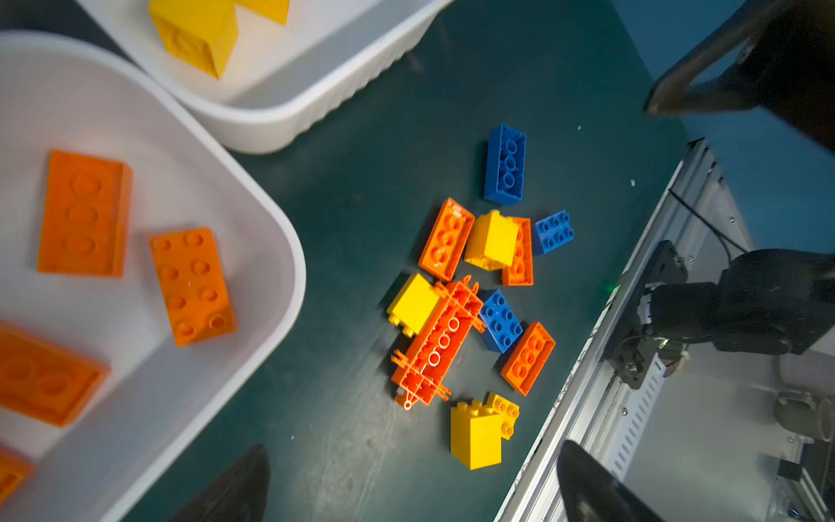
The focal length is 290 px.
Counting pixel columns from the left edge, does the orange brick seen at x=88, y=183 come before the middle column?
Answer: yes
Moving straight at a fixed speed, which of the orange brick seen at x=88, y=183 or the small blue brick seen at x=509, y=142 would take the camera more seconds to touch?
Answer: the small blue brick
Were the two exactly the same model, which would appear tinier in this gripper's view, the small yellow square plastic brick seen at x=491, y=245 or the orange brick seen at x=88, y=183?
Answer: the small yellow square plastic brick
In a frame centered on the small yellow square plastic brick seen at x=491, y=245 with image x pointing right, is the x coordinate of the orange brick seen at x=88, y=183 negative or positive?
Answer: negative
